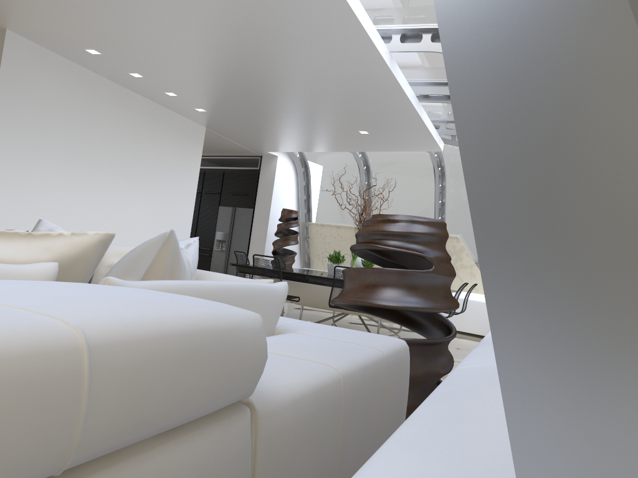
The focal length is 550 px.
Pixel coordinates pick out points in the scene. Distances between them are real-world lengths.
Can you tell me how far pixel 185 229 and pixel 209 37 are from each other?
4.41 metres

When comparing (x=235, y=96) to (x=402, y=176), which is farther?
(x=402, y=176)

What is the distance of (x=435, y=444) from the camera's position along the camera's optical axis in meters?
0.92

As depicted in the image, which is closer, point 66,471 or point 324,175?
point 66,471

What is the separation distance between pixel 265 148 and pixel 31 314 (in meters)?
10.1

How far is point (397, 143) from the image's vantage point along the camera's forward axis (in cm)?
856

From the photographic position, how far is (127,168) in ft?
25.2

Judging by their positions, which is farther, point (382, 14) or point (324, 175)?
point (324, 175)

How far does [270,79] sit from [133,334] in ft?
19.5

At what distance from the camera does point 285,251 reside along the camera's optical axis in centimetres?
1076

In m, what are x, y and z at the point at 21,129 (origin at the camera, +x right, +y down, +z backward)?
(-3.27, -1.20, -6.08)

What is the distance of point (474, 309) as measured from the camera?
945 cm

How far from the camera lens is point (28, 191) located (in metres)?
6.26

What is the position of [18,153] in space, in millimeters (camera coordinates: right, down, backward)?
(-3307, -942, -6079)

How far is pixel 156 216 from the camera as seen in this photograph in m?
8.39

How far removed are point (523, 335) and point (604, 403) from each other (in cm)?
7

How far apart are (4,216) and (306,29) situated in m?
3.86

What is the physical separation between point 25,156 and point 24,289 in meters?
6.19

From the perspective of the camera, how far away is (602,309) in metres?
0.39

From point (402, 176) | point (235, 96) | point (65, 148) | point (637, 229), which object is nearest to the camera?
point (637, 229)

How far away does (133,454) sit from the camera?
0.70 m

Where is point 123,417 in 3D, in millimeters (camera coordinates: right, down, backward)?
(-228, 208, -643)

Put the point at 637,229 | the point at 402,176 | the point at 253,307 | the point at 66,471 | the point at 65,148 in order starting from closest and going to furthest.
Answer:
the point at 637,229 < the point at 66,471 < the point at 253,307 < the point at 65,148 < the point at 402,176
